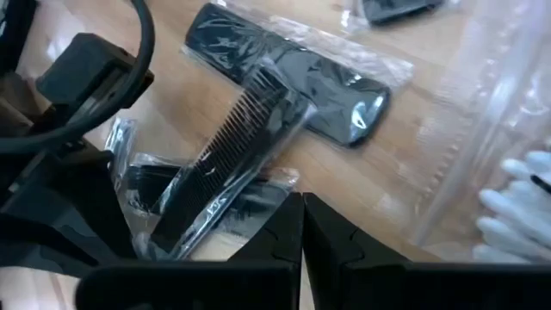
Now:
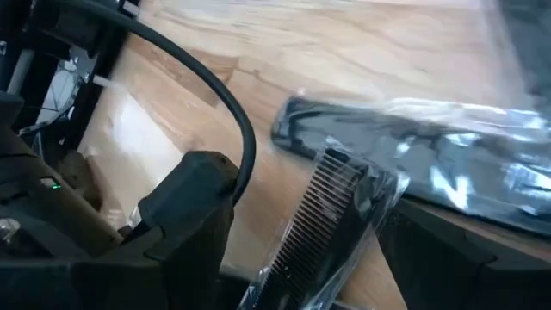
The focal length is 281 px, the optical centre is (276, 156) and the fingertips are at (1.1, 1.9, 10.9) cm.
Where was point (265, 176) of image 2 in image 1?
[186, 79]
